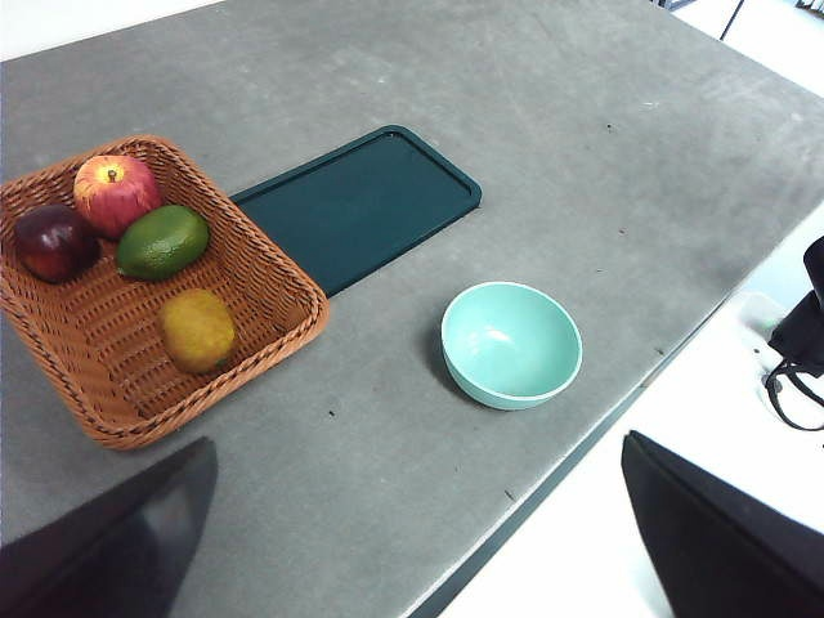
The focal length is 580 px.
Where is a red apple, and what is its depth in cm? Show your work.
Location: (116, 187)
Opposite edges: (83, 215), (145, 165)
Span in the image = √((145 − 83)² + (215 − 165)²) = 80 px
Actual span ≈ 6.8 cm
Distance = focal length × actual span ÷ span in the image = 580 × 6.8 ÷ 80 = 49.3 cm
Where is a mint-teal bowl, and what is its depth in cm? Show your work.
Location: (513, 350)
Opposite edges: (443, 346), (581, 346)
Span in the image = 581 − 443 = 138 px
Actual span ≈ 11.9 cm
Distance = focal length × actual span ÷ span in the image = 580 × 11.9 ÷ 138 = 50.0 cm
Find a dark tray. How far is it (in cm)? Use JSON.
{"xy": [355, 206], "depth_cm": 63.5}
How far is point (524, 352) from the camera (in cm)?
54.4
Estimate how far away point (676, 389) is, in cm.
54.4
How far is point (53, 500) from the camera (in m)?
0.422
